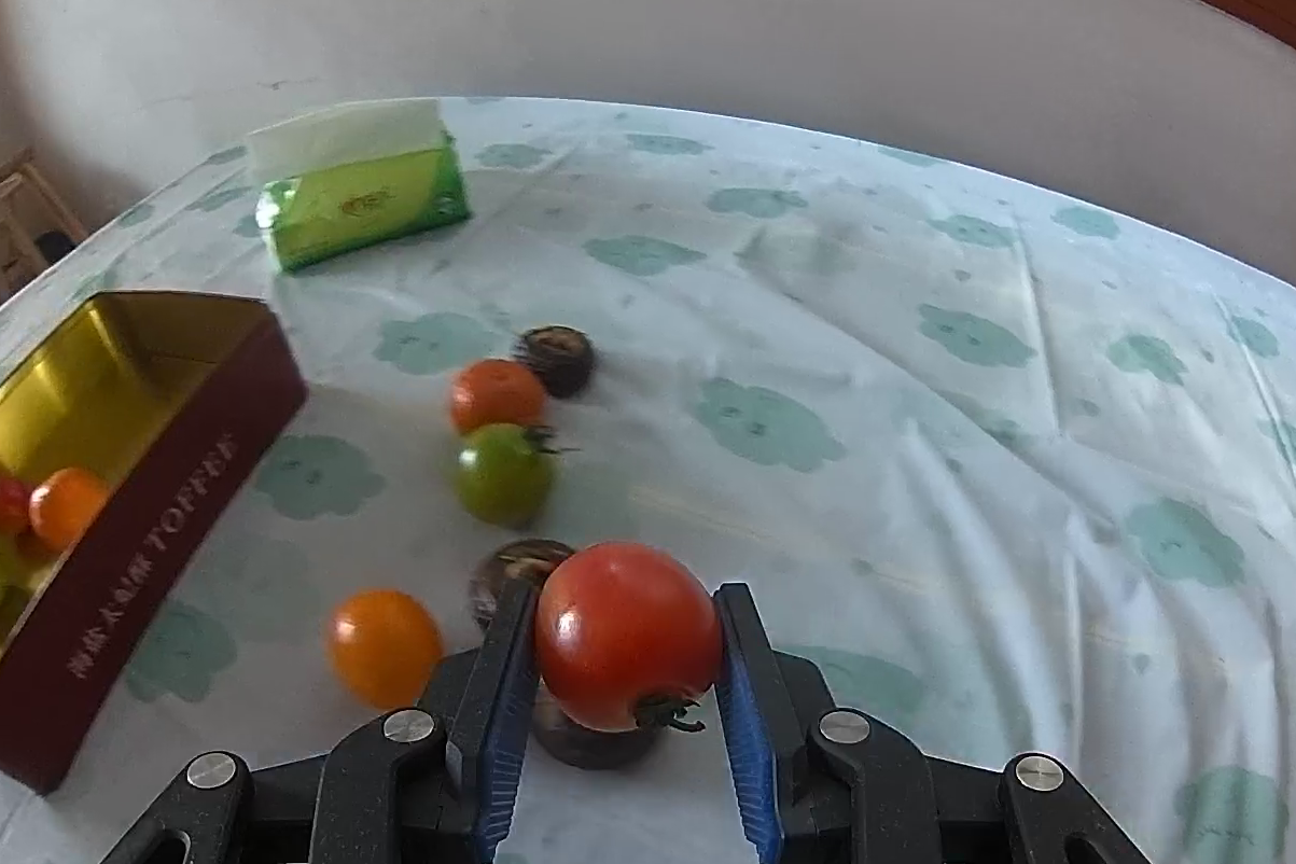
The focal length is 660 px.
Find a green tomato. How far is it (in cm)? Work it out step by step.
Pixel: (502, 478)
Edge pixels: (496, 524), (512, 425)
Span in pixels = sqrt((512 - 496)^2 + (524 - 425)^2) = 100 px
Actual span: about 3.4 cm
Distance from the camera = focal length * actual span / span in pixels = 660 * 3.4 / 100 = 22.4 cm
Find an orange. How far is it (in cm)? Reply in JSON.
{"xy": [382, 639], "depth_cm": 17.3}
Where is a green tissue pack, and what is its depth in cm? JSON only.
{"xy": [347, 177], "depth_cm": 36.5}
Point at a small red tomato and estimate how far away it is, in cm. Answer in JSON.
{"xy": [628, 639], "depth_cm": 9.9}
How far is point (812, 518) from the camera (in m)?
0.233
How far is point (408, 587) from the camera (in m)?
0.220
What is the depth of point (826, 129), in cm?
70.3
